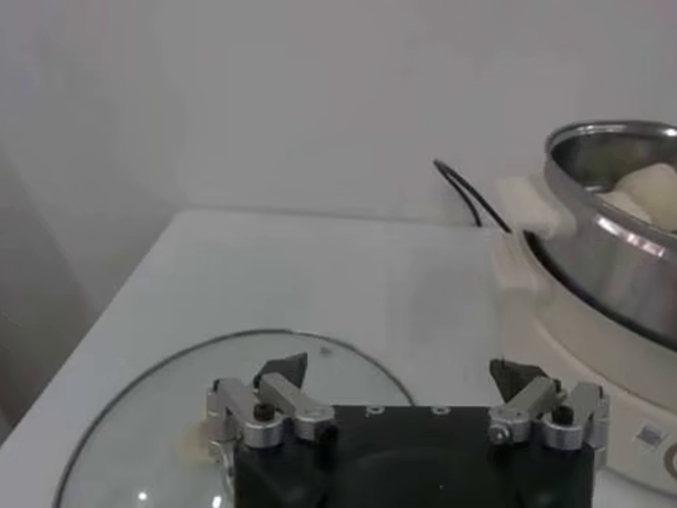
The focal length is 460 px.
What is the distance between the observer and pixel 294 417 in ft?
0.51

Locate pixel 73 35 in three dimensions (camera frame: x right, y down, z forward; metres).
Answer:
(-0.320, -0.265, 0.575)

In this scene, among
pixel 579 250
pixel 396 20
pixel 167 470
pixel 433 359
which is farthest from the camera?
pixel 396 20

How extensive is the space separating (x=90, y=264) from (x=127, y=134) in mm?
244

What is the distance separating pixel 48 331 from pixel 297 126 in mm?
599

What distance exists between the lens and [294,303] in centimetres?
53.3

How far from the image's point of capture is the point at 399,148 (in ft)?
2.06

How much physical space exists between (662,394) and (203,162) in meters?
0.60

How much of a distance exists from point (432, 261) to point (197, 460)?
38.3cm

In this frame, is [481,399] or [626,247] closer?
[626,247]

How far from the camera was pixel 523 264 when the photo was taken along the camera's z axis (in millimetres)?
379

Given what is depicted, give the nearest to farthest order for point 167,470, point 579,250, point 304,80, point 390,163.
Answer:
point 579,250 → point 167,470 → point 304,80 → point 390,163

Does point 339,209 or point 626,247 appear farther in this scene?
point 339,209

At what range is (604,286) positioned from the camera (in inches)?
12.23

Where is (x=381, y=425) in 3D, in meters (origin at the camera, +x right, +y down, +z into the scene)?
(0.015, 0.059, 0.156)

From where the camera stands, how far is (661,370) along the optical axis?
0.30 metres

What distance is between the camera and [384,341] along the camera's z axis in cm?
48.7

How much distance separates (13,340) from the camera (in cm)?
86.5

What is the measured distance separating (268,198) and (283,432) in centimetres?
55.8

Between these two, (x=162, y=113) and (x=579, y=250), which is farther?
(x=162, y=113)

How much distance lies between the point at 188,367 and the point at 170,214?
13.10 inches

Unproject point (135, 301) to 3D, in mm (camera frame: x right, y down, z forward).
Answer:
(-227, 54, 529)

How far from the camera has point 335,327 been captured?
0.50 metres
